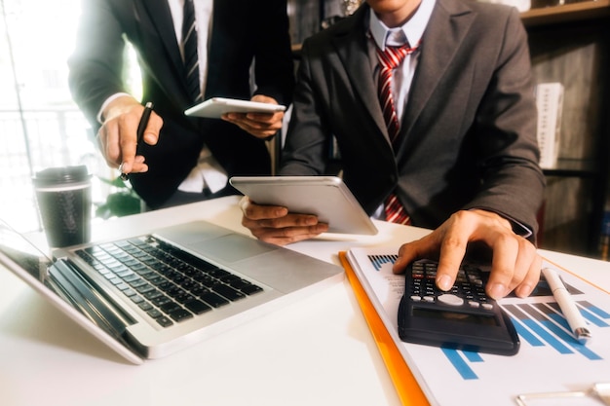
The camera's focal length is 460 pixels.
need width of the disposable coffee cup
It measures about 0.075 m.
The black pen at (139, 132) — real length?
Best guess, 0.127 m.
How wide does the hand have to open to take the black pen at (139, 132)?
Around 0.010 m, I'd say.
Say which is nearer to the lens: the black pen at (139, 132) or the laptop keyboard.
It looks like the laptop keyboard is nearer.
real length of the disposable coffee cup?
close to 0.112 m
What distance is the disposable coffee cup from the camera at?
0.655 m.
